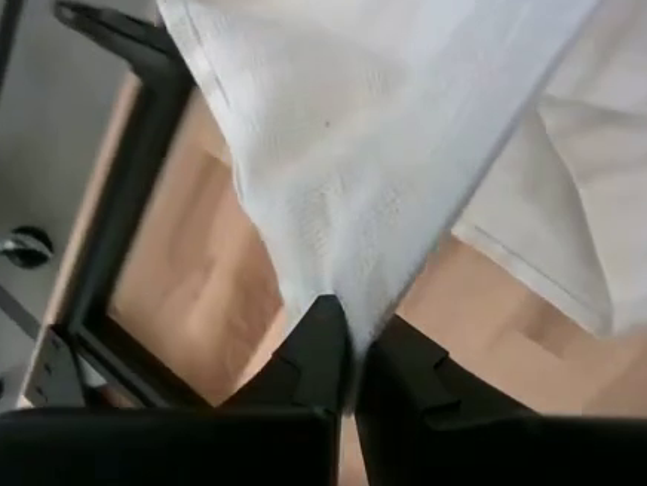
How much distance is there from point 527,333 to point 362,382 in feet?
0.46

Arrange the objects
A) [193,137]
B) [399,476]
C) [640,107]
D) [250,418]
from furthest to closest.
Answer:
[193,137], [640,107], [399,476], [250,418]

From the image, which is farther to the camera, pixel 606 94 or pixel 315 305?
pixel 606 94

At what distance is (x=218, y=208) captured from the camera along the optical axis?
0.814 ft

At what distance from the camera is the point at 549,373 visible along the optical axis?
204mm

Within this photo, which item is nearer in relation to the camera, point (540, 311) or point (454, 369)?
point (454, 369)

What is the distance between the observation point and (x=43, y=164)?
1.29 m

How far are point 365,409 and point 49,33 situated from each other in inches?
58.43

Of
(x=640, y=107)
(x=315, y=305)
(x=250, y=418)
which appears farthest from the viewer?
(x=640, y=107)

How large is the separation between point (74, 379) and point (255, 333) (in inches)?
4.70

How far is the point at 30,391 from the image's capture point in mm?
294

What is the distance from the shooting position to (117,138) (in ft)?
0.82

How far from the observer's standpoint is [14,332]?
144.4 cm

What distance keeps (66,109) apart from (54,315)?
116.8cm

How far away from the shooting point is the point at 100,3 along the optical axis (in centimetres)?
115.7

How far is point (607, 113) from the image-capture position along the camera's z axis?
182 millimetres

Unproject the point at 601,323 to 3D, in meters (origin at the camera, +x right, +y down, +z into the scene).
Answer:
(0.108, 0.031, 0.194)

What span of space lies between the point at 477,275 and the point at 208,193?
0.452 feet

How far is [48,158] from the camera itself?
128.5 centimetres

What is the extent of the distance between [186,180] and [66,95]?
1214mm

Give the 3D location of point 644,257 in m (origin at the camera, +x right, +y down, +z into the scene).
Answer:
(0.119, 0.005, 0.186)

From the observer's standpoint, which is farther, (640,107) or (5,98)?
(5,98)

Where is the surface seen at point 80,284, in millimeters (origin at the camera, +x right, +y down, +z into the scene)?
(-144, 25, 274)
